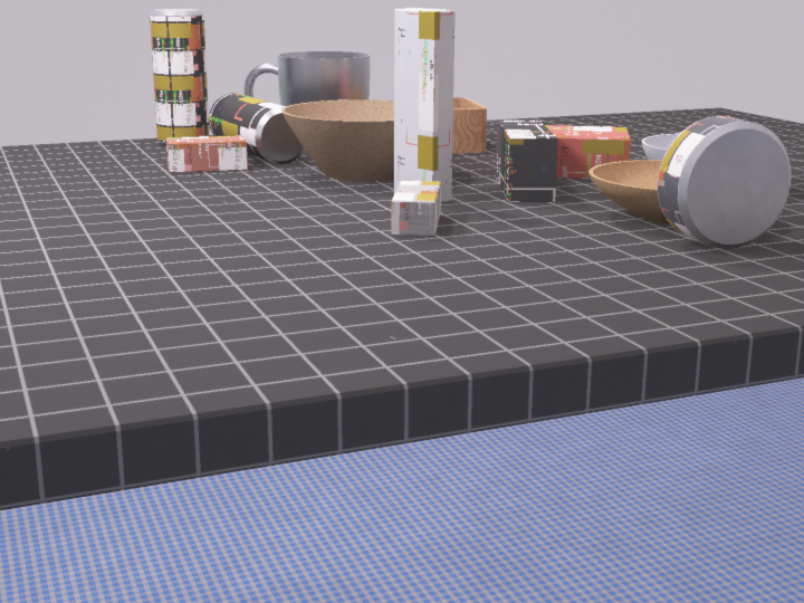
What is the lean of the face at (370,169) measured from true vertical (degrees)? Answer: 36 degrees
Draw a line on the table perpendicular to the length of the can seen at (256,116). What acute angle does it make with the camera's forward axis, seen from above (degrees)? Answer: 61 degrees
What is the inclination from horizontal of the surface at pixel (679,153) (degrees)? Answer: 60 degrees
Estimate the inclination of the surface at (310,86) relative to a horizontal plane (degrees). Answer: 88 degrees
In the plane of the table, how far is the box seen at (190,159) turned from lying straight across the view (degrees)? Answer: 14 degrees
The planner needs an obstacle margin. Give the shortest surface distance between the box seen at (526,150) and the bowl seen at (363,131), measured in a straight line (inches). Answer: 2 inches
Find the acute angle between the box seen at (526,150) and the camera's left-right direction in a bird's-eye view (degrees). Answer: 89 degrees
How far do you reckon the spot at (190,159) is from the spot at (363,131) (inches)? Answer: 7 inches
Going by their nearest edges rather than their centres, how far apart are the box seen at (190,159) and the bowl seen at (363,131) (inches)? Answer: 2 inches
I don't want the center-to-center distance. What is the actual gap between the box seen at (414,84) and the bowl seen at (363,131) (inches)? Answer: 1 inch
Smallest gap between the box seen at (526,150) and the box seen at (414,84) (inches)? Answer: 2 inches
